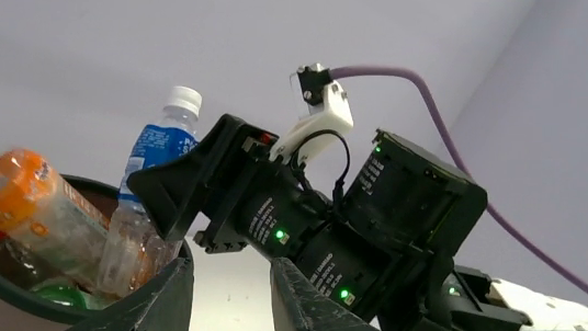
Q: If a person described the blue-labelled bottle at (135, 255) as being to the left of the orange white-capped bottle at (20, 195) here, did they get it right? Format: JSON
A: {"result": "no"}
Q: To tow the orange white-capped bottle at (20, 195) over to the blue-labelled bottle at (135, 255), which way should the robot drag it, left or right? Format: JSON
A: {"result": "right"}
